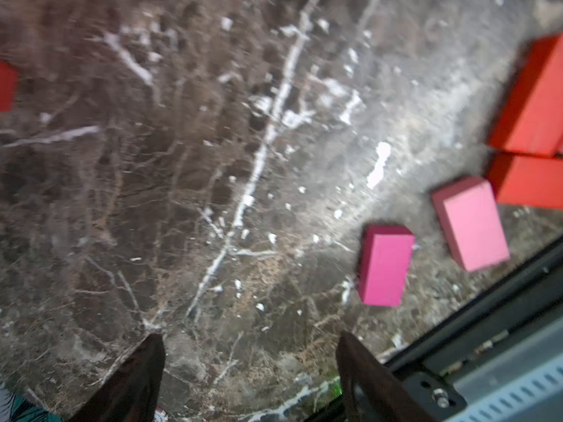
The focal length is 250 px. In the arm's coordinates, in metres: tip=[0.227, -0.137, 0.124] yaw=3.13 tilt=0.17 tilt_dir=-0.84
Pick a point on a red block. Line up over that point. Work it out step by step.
Red block: at (529, 179)
Spot straight below the gripper: (265, 224)
Gap right in the image ≈ 0.168 m
Gap up in the image ≈ 0.042 m
Image right, in the arm's axes = (cos(yaw), sin(yaw)) = (cos(3.13), sin(3.13)) = (-1.000, 0.012)
Image up, in the arm's axes = (-sin(yaw), cos(yaw)) = (-0.012, -1.000)
Move = gap right × image right + gap up × image up = 0.168 × (-1.000, 0.012) + 0.042 × (-0.012, -1.000) = (-0.169, -0.040) m
Goal = tip + move = (0.227, -0.137) + (-0.169, -0.040) = (0.058, -0.177) m
Length of the move = √((-0.169)² + (-0.040)²) = 0.174 m
Lined up already (within 0.02 m)? 0.174 ≥ 0.02, so no
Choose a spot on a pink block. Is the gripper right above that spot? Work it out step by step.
Pink block: at (463, 203)
Spot straight below the gripper: (265, 224)
Gap right in the image ≈ 0.133 m
Gap up in the image ≈ 0.026 m
Image right, in the arm's axes = (cos(yaw), sin(yaw)) = (cos(3.13), sin(3.13)) = (-1.000, 0.012)
Image up, in the arm's axes = (-sin(yaw), cos(yaw)) = (-0.012, -1.000)
Move = gap right × image right + gap up × image up = 0.133 × (-1.000, 0.012) + 0.026 × (-0.012, -1.000) = (-0.133, -0.024) m
Goal = tip + move = (0.227, -0.137) + (-0.133, -0.024) = (0.094, -0.161) m
Length of the move = √((-0.133)² + (-0.024)²) = 0.135 m
Lined up (within 0.02 m)? 0.135 ≥ 0.02, so no
